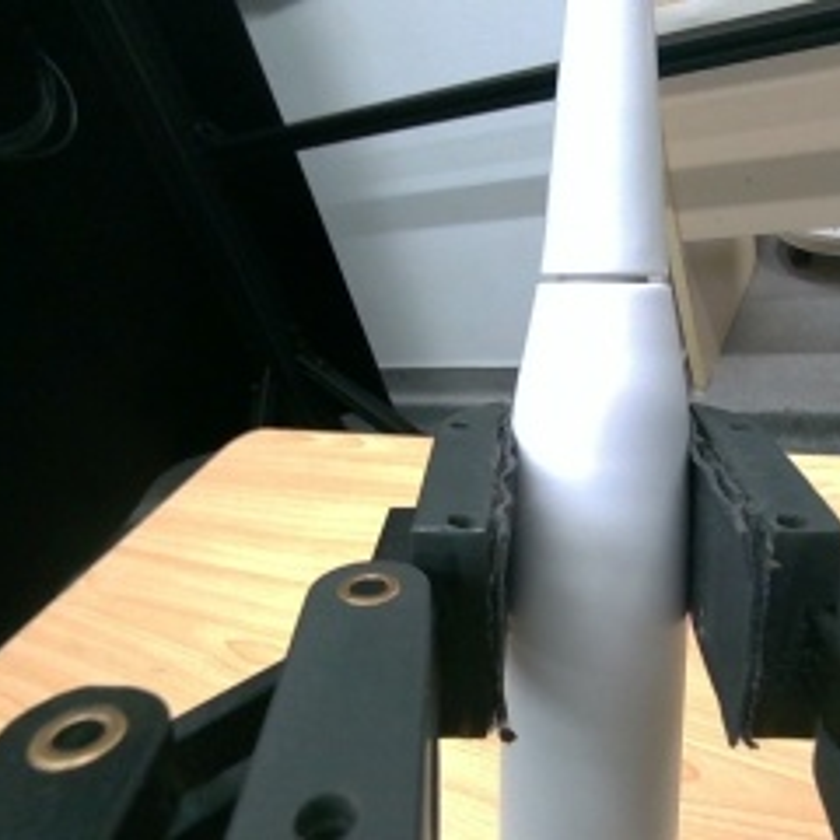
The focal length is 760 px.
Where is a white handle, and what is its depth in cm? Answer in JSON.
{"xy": [596, 526], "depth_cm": 9.1}
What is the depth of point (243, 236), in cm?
138.8
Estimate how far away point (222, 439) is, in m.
1.499
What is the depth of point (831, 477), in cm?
38.0
